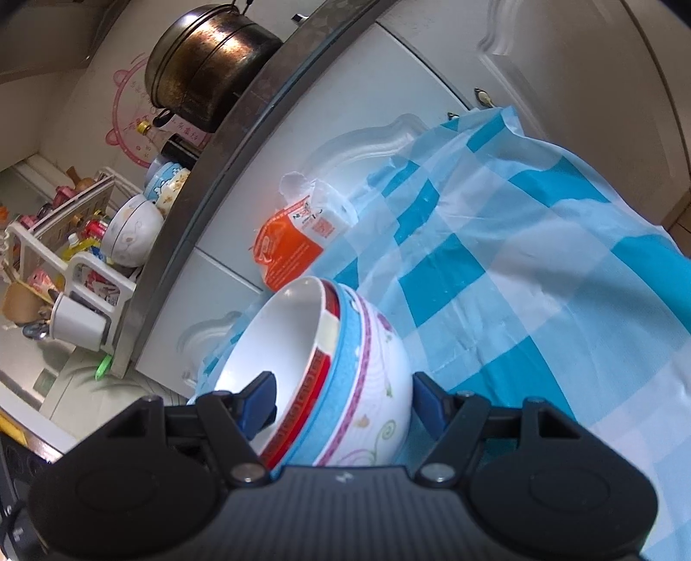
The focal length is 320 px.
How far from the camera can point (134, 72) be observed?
59.3 centimetres

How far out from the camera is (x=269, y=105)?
29.7cm

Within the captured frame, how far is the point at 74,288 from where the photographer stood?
17.52 inches

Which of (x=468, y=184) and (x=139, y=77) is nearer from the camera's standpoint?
(x=468, y=184)

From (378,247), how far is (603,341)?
20.7 centimetres

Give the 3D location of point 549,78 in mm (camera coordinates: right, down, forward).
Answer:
(268, -293, 283)

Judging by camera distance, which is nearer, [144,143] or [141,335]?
[141,335]

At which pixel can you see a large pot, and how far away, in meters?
(207, 74), 0.387 meters

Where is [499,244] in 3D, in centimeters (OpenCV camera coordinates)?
(8.4, -3.1, 16.1)

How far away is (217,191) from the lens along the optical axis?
36.5 centimetres

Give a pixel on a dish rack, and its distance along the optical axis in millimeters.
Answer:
[78,259], 410 millimeters

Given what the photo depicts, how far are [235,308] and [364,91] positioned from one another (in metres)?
0.36

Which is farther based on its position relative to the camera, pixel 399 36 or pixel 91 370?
pixel 91 370

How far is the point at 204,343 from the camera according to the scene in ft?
1.76

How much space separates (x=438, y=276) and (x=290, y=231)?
187mm

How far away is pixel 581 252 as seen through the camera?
0.369 feet

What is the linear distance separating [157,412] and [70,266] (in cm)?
56.7

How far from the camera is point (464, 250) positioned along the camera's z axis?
185mm

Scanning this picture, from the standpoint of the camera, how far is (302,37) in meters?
0.25
